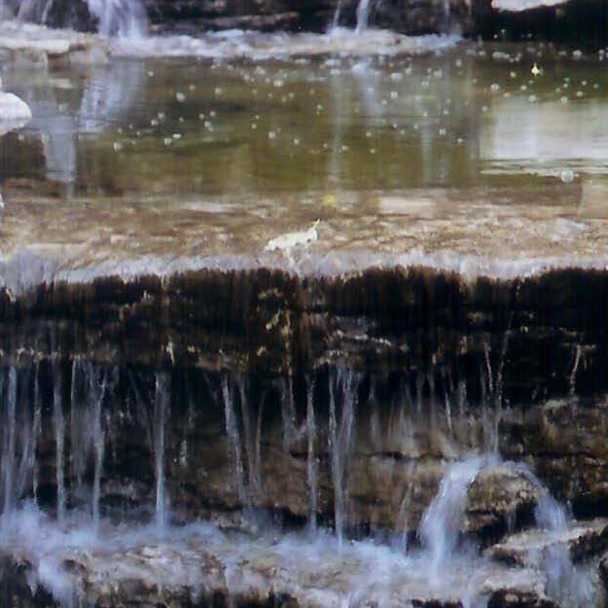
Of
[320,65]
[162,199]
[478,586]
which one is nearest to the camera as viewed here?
[478,586]

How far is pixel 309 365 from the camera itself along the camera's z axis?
431 cm

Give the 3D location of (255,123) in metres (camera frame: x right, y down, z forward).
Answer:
(-0.17, -0.65, 6.31)

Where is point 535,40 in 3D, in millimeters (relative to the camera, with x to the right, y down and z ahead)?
(1057, -1205, 8014)

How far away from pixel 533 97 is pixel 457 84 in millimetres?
414

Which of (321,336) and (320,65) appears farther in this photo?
(320,65)

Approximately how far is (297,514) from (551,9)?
161 inches

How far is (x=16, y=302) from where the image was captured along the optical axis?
4361mm

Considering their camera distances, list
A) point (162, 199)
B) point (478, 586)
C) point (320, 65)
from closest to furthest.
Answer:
point (478, 586) < point (162, 199) < point (320, 65)

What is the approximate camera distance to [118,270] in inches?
170

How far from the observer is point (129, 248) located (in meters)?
4.43

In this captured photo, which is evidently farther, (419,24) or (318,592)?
(419,24)

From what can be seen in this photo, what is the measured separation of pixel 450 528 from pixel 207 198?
4.28ft

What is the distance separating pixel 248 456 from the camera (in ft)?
14.6

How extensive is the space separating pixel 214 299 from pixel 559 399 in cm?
88

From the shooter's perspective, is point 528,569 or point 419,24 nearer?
point 528,569

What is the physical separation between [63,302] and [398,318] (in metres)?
0.82

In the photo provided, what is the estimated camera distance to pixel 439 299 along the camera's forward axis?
423cm

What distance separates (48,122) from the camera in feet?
21.1

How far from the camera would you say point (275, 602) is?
4.13 m

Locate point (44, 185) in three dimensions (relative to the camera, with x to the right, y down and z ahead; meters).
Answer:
(-0.78, -0.36, 5.36)

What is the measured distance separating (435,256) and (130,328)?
77 cm

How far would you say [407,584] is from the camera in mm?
4136
